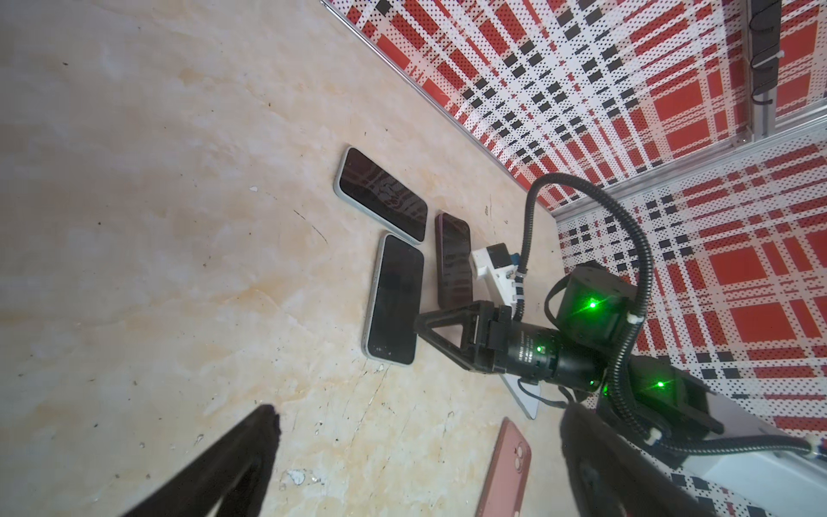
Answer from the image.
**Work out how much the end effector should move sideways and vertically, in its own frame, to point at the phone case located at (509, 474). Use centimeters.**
13.5 cm right, then 37.5 cm down

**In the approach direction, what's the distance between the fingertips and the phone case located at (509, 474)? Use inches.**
around 7.3 in

